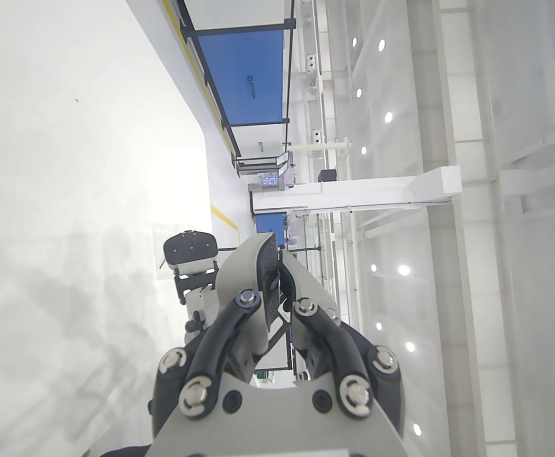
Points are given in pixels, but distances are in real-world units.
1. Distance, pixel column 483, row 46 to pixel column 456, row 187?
1.657 m
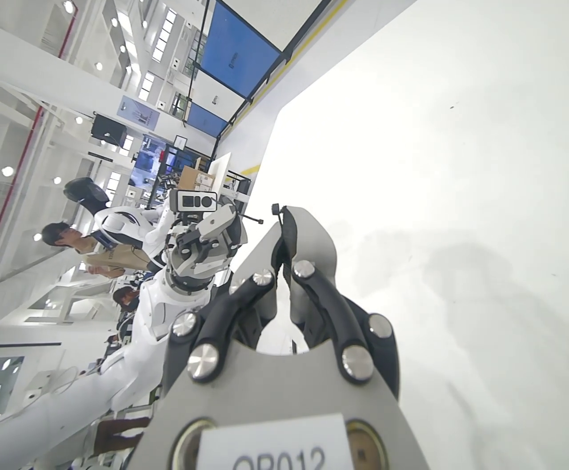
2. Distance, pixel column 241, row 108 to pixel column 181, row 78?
2.789 m
